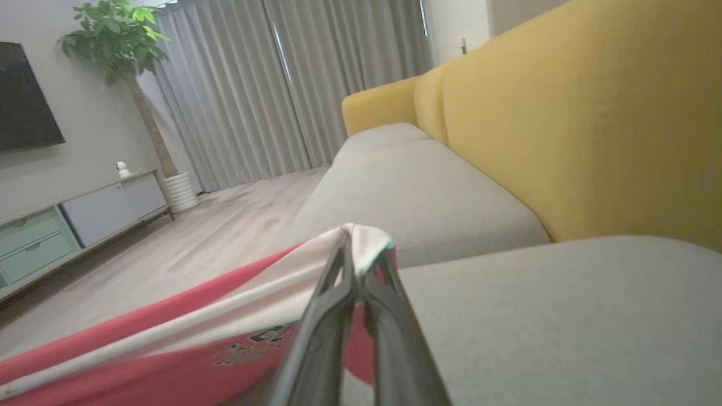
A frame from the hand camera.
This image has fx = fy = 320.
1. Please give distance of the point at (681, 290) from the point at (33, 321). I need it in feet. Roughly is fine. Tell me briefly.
Somewhere around 8 feet.
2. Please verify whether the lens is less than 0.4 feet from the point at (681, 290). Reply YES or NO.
NO
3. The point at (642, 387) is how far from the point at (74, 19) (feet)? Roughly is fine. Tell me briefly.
13 feet
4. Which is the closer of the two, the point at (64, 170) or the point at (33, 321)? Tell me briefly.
The point at (33, 321) is closest.
